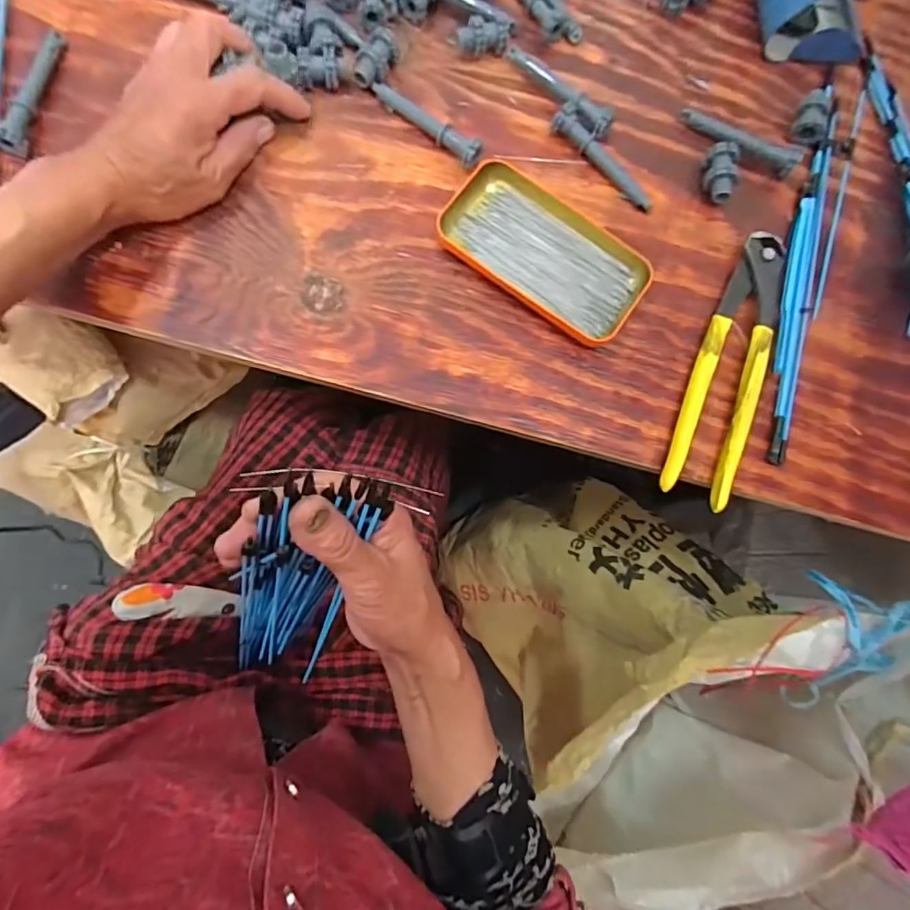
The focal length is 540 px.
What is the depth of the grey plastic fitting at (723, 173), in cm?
40.0
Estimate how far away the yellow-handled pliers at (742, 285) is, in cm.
37.7
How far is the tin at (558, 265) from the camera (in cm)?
37.4
